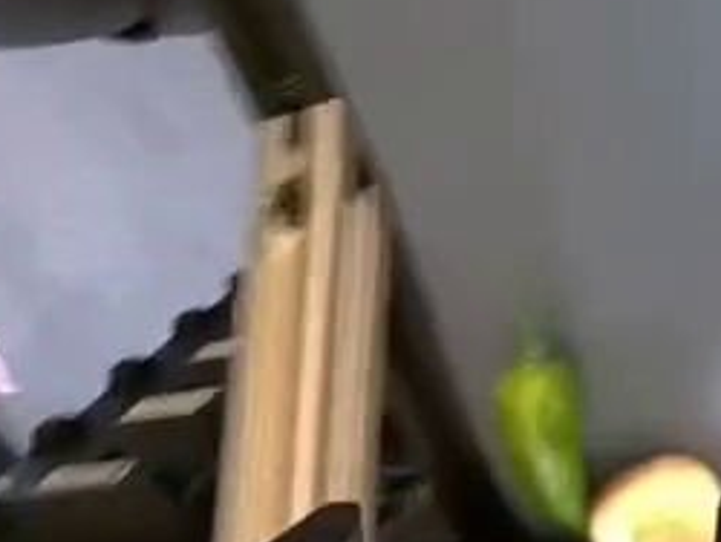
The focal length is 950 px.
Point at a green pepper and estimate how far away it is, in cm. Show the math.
Position in the image: (534, 396)
Opposite edges: (504, 438), (582, 431)
Span in pixels = sqrt((582 - 504)^2 + (438 - 431)^2) = 78 px
Actual span ≈ 1.7 cm
Distance = focal length * actual span / span in pixels = 950 * 1.7 / 78 = 20.7 cm
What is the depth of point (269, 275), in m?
0.18
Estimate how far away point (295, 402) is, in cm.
18.2
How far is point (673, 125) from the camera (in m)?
0.16
